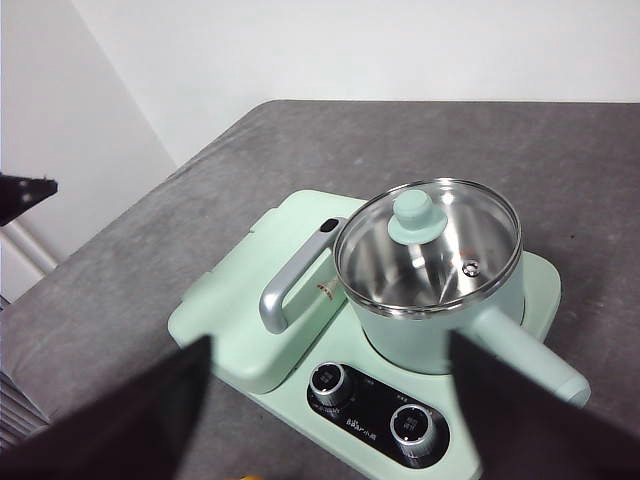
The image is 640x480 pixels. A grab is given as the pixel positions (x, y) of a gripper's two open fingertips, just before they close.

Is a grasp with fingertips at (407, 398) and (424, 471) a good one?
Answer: No

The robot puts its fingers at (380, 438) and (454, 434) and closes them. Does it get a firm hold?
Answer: Yes

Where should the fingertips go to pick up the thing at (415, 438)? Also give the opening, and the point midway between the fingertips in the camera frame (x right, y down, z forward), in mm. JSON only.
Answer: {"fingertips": [[380, 423], [452, 442]], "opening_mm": 58, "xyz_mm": [68, 151, 352]}

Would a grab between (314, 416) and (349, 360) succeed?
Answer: No

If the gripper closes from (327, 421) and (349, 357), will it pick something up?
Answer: No

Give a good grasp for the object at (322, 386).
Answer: [[306, 373], [356, 408]]

